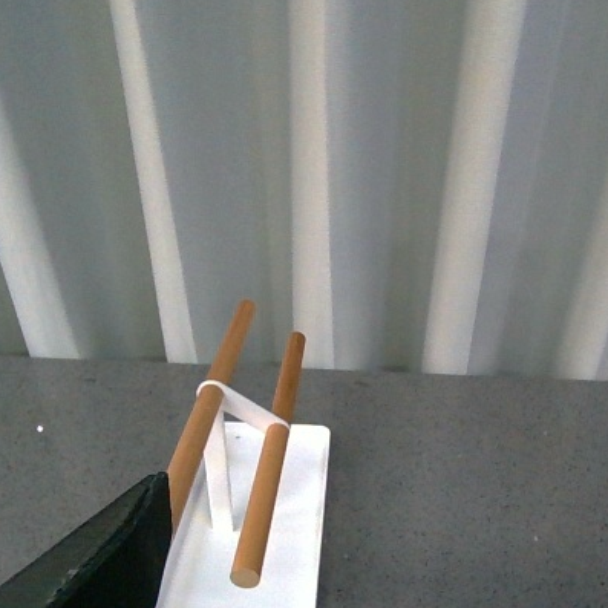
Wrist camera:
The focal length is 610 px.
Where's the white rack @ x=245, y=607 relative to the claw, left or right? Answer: Left.
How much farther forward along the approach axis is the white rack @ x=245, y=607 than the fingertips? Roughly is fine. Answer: Approx. 202 millimetres.
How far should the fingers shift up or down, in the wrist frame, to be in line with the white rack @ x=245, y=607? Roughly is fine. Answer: Down by 275 millimetres.
